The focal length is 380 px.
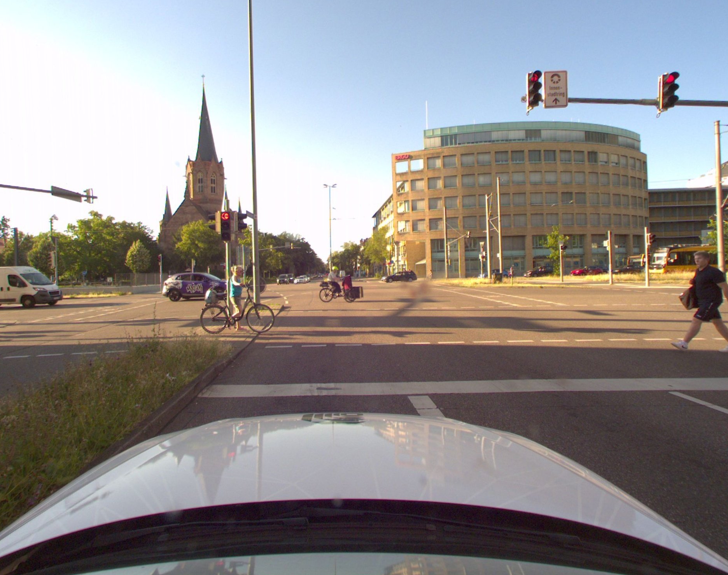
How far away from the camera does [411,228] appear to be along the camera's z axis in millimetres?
66833

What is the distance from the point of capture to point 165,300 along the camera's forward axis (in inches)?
822

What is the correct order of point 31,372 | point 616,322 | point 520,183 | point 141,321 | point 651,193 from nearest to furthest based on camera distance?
point 31,372, point 616,322, point 141,321, point 520,183, point 651,193

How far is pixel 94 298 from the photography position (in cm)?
2629

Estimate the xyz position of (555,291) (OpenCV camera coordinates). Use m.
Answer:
(10.10, 0.16, 21.32)

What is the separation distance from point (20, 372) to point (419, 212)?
64.0 metres

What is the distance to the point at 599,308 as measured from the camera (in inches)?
541

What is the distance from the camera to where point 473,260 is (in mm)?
70602

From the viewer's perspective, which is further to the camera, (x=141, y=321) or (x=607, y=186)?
(x=607, y=186)

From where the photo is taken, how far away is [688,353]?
6.91 m

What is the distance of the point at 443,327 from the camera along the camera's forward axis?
31.7 ft

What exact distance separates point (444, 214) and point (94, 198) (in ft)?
177

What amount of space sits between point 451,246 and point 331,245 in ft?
85.1

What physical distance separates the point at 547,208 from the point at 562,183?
16.4ft

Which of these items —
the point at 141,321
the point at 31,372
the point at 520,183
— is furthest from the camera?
the point at 520,183

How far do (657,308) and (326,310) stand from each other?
11029 millimetres

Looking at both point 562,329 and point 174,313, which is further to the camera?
point 174,313

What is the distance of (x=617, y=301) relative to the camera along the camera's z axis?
15844 millimetres

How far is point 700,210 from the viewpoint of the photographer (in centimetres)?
8365

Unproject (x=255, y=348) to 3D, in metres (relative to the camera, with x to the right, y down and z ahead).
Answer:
(-2.20, 1.19, 7.40)

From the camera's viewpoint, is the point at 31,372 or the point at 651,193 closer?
the point at 31,372

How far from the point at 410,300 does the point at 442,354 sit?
10197 millimetres

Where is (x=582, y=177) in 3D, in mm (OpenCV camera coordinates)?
(36494, -18490, 66935)
